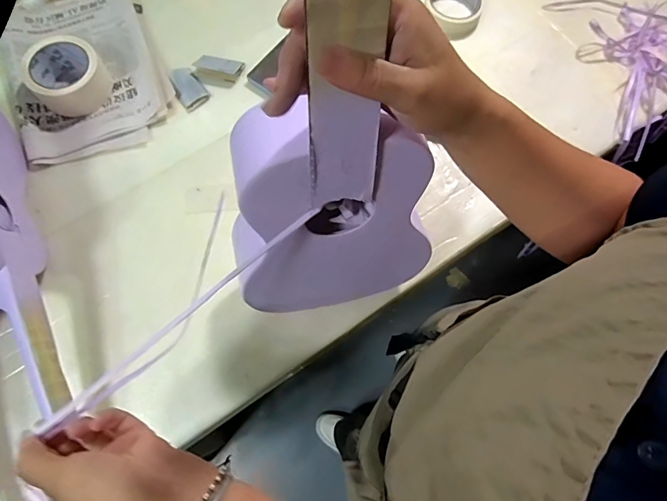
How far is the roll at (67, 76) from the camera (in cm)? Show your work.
Edge pixels: (21, 77), (111, 77)
Real span ≈ 13.0 cm
Apparent span = 111 − 21 = 90 px
Focal length ≈ 410 px
Depth = focal length × real span / apparent span = 410 × 13.0 / 90 = 59.2 cm
